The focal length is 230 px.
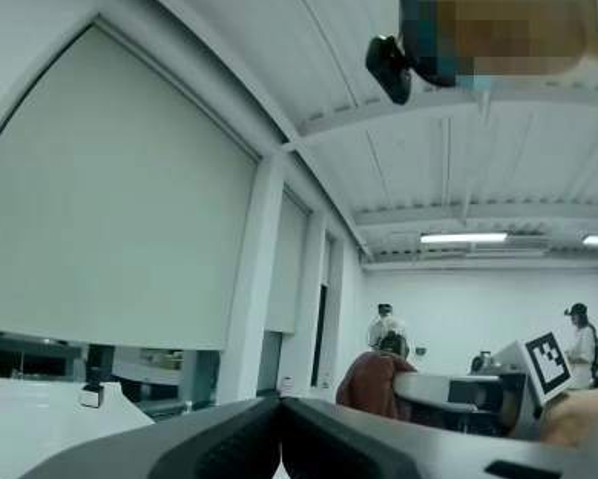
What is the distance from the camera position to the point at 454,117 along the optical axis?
1.727 metres

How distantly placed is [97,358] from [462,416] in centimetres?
134.8

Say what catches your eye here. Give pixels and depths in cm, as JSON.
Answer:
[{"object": "cloth", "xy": [376, 381], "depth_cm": 18.2}]

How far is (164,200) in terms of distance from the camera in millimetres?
1178

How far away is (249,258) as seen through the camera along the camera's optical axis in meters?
1.643

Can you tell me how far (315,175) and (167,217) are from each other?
1.774 meters

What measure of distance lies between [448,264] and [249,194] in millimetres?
3064

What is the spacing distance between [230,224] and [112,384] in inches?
48.68

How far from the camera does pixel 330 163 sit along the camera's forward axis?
8.243ft

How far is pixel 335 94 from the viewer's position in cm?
176.8

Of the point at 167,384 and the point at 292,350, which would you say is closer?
the point at 167,384

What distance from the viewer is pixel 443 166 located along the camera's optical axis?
224.2cm

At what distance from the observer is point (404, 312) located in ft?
11.122

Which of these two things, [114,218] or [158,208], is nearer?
[114,218]

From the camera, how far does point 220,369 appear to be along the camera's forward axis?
136.5 cm

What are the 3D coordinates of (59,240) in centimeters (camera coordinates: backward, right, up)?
(-67.1, -97.1, 4.8)

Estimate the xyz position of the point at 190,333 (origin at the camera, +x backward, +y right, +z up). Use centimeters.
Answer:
(-118.9, -63.7, -54.4)

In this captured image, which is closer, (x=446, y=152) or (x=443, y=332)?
(x=446, y=152)
